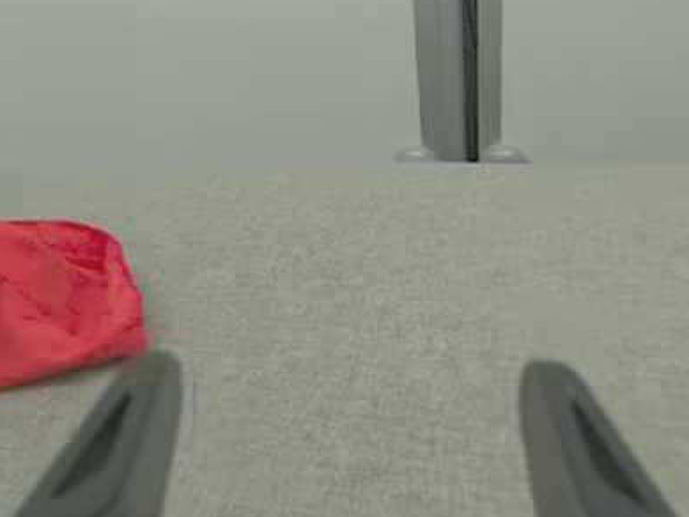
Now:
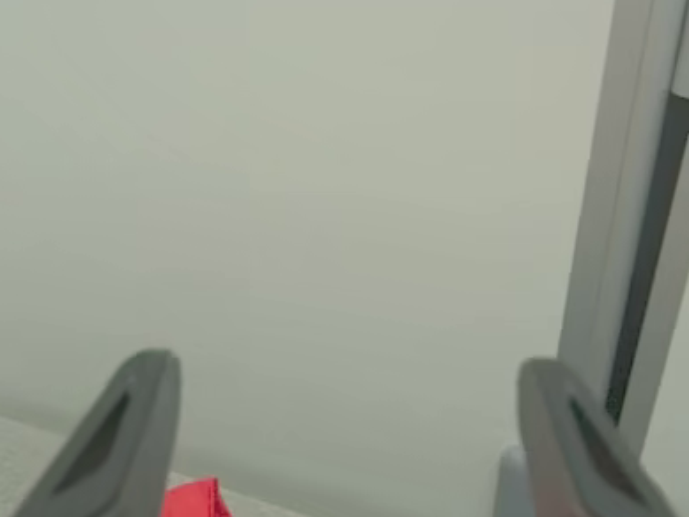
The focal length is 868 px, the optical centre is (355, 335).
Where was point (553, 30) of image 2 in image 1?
out of view
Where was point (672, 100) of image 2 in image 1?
out of view
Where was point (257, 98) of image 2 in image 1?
out of view
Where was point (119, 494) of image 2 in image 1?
on the gripper
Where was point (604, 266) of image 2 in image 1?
out of view
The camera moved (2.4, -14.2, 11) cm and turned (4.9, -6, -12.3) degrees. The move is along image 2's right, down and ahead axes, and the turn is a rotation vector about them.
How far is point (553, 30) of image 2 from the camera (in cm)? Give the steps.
Match in image 1: out of view, so can't triangulate
Depth ≈ 45.8 cm
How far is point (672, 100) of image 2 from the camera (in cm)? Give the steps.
Match in image 1: out of view, so can't triangulate
Depth ≈ 45.9 cm
